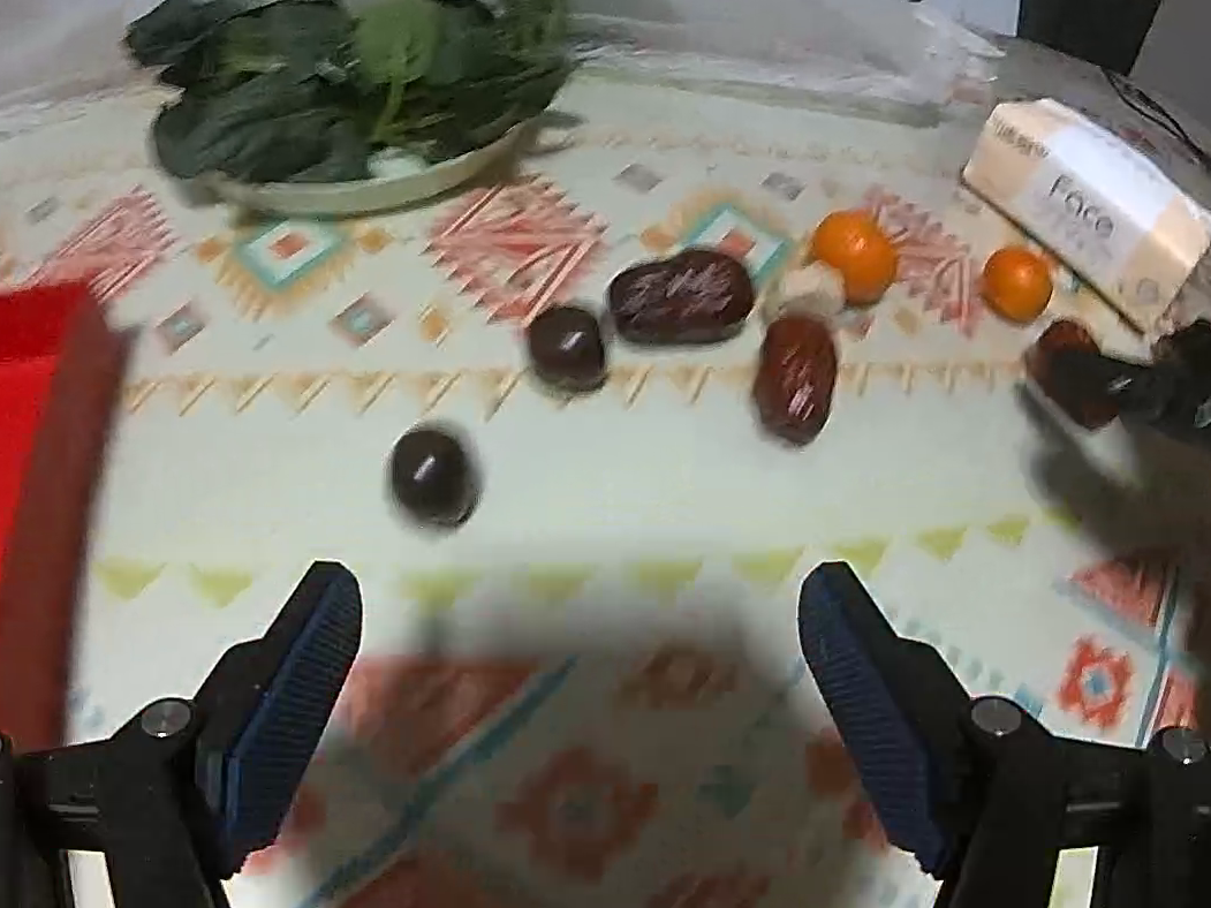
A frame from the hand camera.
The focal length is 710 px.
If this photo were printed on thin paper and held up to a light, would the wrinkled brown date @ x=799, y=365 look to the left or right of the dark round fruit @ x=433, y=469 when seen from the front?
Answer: right
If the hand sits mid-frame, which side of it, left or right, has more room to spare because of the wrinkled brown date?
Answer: left
